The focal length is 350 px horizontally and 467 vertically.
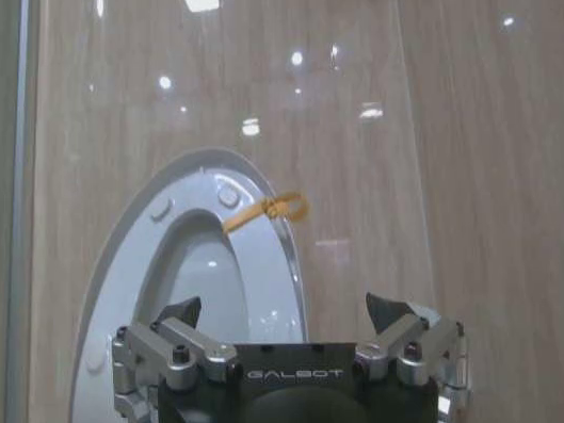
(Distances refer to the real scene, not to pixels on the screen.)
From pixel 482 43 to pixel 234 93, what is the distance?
23.02 inches

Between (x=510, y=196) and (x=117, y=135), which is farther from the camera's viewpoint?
(x=117, y=135)

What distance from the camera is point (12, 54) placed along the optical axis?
96.2cm

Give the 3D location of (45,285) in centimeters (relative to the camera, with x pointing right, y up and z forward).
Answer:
(-61.4, -14.3, 87.6)

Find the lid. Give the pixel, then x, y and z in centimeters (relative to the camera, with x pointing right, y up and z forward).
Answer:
[130,271], at (-26.3, -7.7, 59.3)

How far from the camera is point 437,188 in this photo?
0.699 meters

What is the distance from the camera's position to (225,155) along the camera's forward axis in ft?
2.163

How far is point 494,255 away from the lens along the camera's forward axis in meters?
0.489

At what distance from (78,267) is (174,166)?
16.17 inches

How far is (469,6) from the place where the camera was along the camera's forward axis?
52.3 centimetres

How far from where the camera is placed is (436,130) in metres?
0.687

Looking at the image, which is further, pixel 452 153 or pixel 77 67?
pixel 77 67

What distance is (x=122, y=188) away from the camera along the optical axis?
2.958 ft

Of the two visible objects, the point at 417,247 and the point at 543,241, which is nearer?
the point at 543,241

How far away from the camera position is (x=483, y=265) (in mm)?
522

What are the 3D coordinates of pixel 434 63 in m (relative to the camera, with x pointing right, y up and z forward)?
(0.296, 0.217, 0.679)

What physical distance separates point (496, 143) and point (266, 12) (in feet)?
2.140

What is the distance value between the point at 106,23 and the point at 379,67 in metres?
0.773
